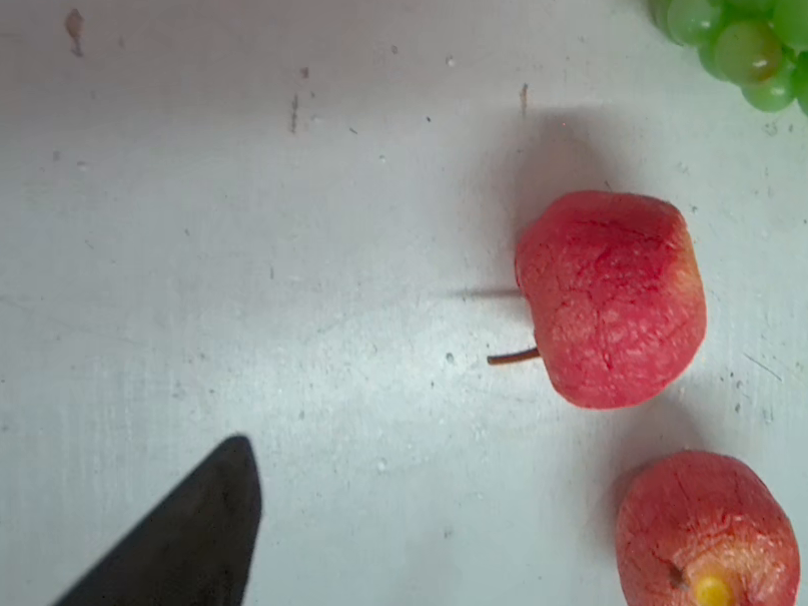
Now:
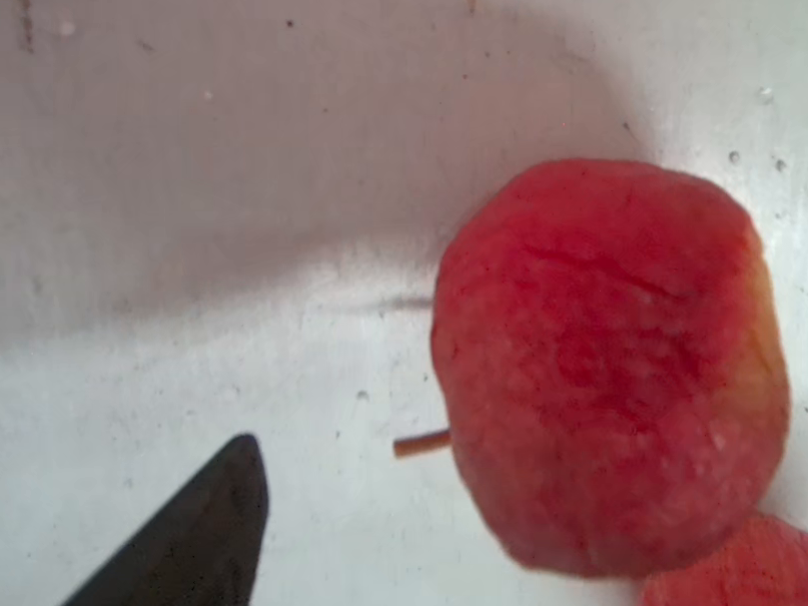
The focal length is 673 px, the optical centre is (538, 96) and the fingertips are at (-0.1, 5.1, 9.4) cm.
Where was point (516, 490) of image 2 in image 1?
[567, 350]
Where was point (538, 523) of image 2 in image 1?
[585, 359]
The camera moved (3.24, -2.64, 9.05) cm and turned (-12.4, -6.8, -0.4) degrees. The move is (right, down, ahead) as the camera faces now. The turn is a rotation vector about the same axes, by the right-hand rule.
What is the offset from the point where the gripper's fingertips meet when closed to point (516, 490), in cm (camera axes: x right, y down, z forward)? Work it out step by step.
Match in image 1: (567, 350)
Lens distortion: small
Corrected for the turn = (567, 350) rotated by (12.4, 6.8, 0.4) degrees = (643, 196)
Parallax in y = 196 − 490 = -294 px
Pixels from centre = 196 − 96 = 100 px
Depth = (focal length × move down − pixels from centre × move ahead) ÷ parallax = (673 × (-2.64) − 100 × 9.05) ÷ (-294) = (-1776.72 − 905) ÷ (-294) = -2681.72 ÷ (-294) = 9.1 cm
Right of the camera ≈ -0.3 cm
Down from the camera ≈ 5.0 cm
Offset = (right, down, depth) − fingertips = (-0.3, 5.0, 9.1) − (-0.1, 5.1, 9.4) = (-0.2, -0.1, -0.3) cm
Between the fingers? yes
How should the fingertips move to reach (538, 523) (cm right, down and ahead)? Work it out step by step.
Match in image 1: (585, 359)
Lens distortion: small
Corrected for the turn = (585, 359) rotated by (12.4, 6.8, 0.4) degrees = (660, 205)
Parallax in y = 205 − 523 = -318 px
Pixels from centre = 205 − 96 = 109 px
Depth = (focal length × move down − pixels from centre × move ahead) ÷ parallax = (673 × (-2.64) − 109 × 9.05) ÷ (-318) = (-1776.72 − 986.45) ÷ (-318) = -2763.17 ÷ (-318) = 8.7 cm
Right of the camera ≈ 0.0 cm
Down from the camera ≈ 5.2 cm
Offset = (right, down, depth) − fingertips = (0.0, 5.2, 8.7) − (-0.1, 5.1, 9.4) = (0.1, 0.1, -0.7) cm
Between the fingers? yes
